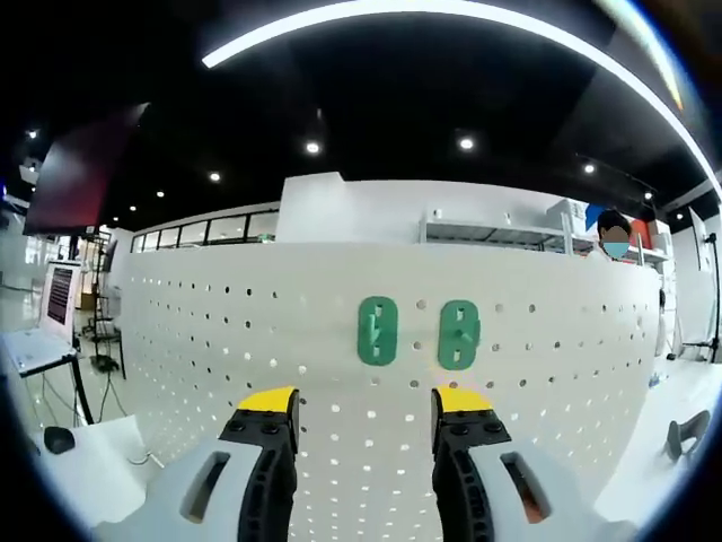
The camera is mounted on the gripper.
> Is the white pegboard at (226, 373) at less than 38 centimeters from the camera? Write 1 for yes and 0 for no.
1
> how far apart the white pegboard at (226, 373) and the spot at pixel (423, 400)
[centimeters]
16.3 centimeters.
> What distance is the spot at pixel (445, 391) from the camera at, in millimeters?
98 millimeters.
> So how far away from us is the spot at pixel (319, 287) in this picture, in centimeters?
16.0 centimeters.
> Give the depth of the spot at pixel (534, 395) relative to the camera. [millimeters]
122 millimeters.
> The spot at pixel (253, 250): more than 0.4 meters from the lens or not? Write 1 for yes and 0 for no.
0
